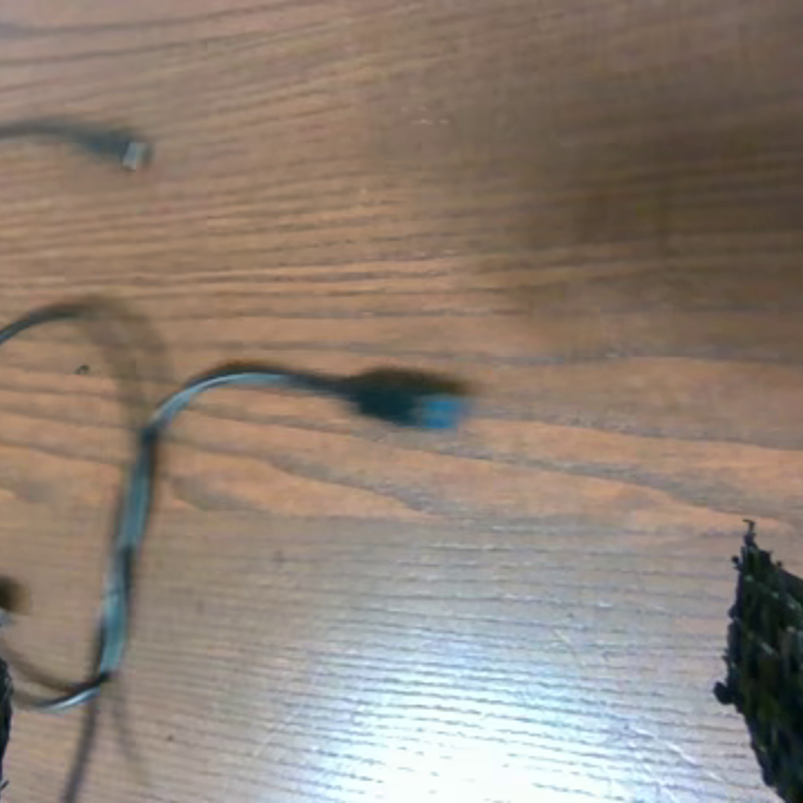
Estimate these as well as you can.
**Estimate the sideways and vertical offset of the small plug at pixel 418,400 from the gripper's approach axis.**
Right: 2.5 cm; down: 3.4 cm.

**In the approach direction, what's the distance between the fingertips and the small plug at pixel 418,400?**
15.6 cm.

